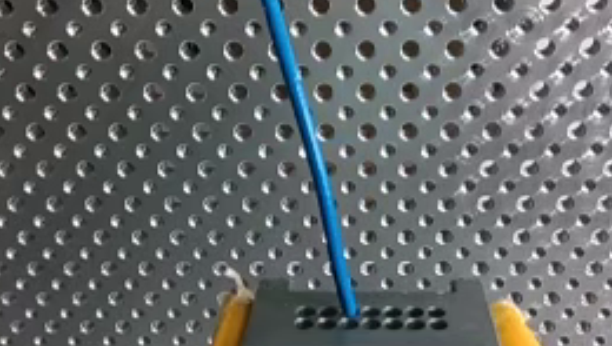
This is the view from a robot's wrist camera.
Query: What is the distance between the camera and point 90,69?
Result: Approx. 331 millimeters
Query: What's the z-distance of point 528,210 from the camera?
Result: Approx. 343 millimeters
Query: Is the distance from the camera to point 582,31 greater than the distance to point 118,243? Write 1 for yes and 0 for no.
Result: 0
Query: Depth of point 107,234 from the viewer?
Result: Approx. 373 millimeters
